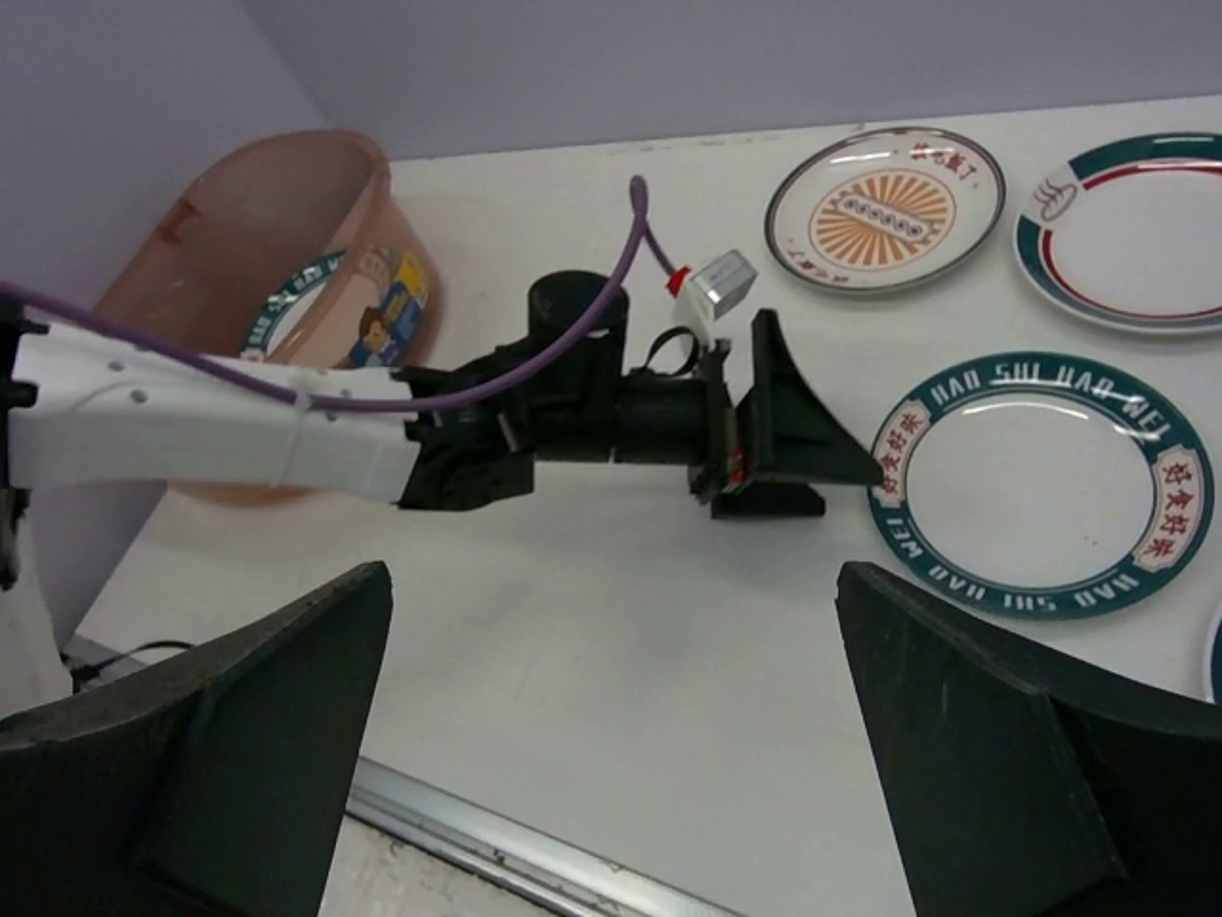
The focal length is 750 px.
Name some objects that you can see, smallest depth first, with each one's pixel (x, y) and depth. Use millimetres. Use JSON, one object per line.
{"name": "green rimmed white plate", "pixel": [1022, 484], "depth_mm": 503}
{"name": "green rimmed white plate", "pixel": [1125, 234], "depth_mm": 574}
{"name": "orange patterned white plate", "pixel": [888, 209], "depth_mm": 669}
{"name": "pink plastic bin", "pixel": [298, 249], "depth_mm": 918}

